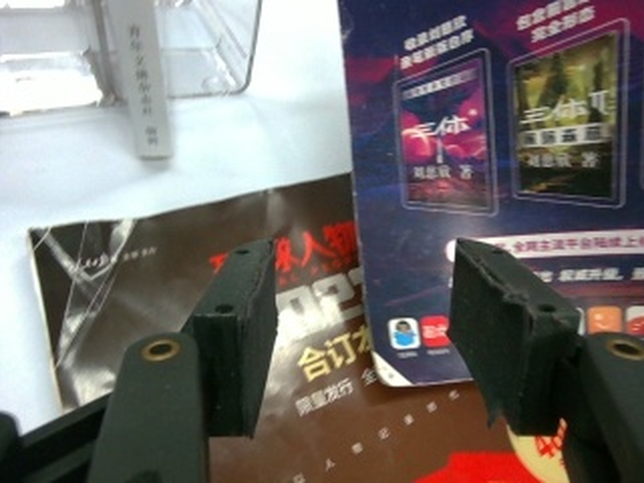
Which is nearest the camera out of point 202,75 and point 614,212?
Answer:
point 614,212
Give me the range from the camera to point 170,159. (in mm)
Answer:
233
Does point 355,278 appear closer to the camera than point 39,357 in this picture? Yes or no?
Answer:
No
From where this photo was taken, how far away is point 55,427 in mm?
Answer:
62
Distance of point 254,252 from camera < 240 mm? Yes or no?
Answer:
Yes
